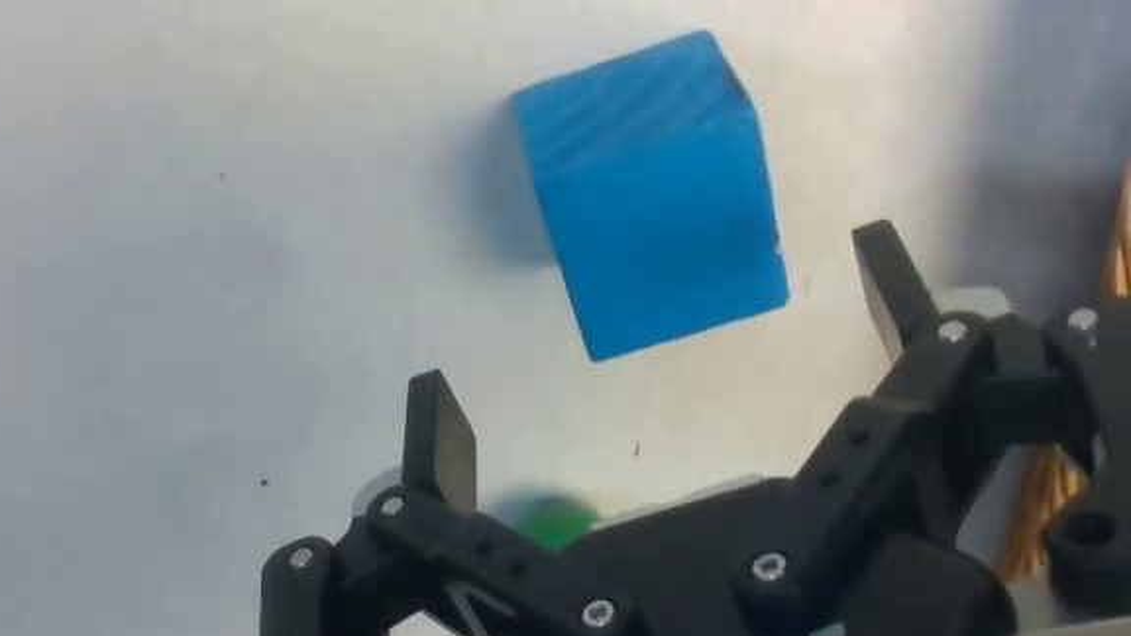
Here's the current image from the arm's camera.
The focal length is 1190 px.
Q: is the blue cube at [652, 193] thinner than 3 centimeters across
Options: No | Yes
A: No
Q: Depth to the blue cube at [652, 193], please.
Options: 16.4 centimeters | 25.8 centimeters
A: 25.8 centimeters
